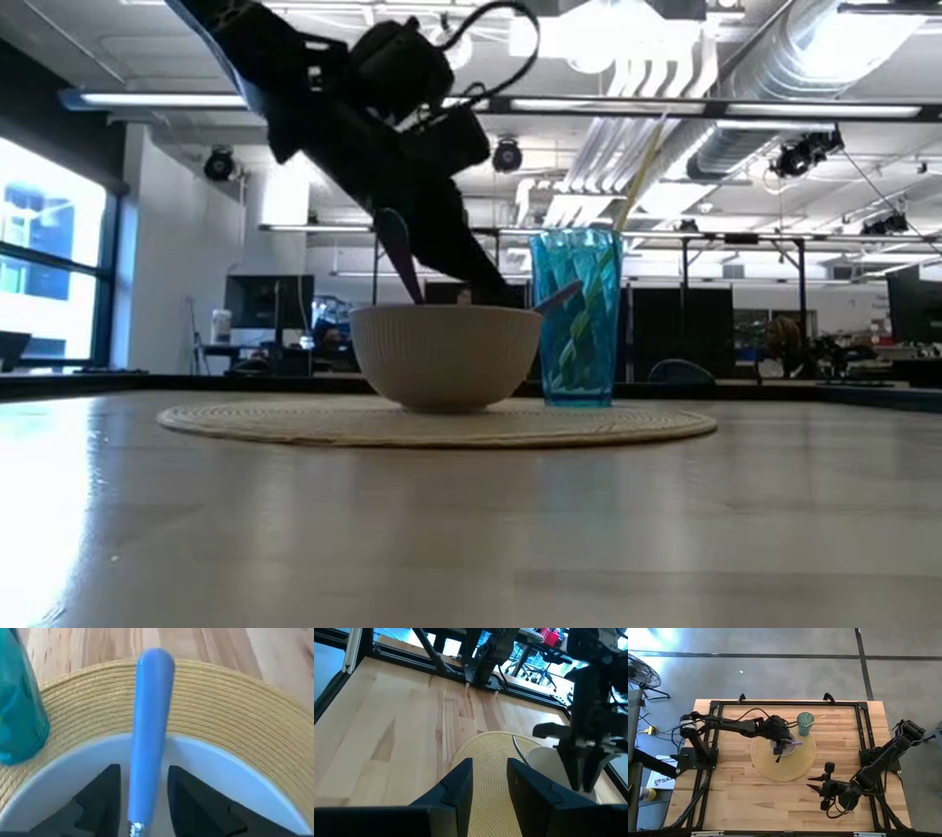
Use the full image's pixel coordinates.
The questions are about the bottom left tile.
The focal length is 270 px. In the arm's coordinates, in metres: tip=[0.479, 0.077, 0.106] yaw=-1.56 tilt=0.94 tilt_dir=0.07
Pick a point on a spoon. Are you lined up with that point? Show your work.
Spoon: at (153, 705)
Where the gripper would land if lowered vertically: (149, 798)
Gap right in the picture ≈ 0.003 m
Gap up in the picture ≈ 0.037 m
Picture right, in the arm's axes = (cos(yaw), sin(yaw)) = (cos(-1.56), sin(-1.56)) = (0.011, -1.000)
Picture up, in the arm's axes = (-sin(yaw), cos(yaw)) = (1.000, 0.011)
Move = gap right × picture right + gap up × picture up = 0.003 × (0.011, -1.000) + 0.037 × (1.000, 0.011) = (0.037, -0.003) m
New position = tip + move = (0.479, 0.077) + (0.037, -0.003) = (0.516, 0.074) m
Distance to move = √(0.037² + (-0.003)²) = 0.037 m
Lined up (within 0.02 m)? 0.037 ≥ 0.02, so no
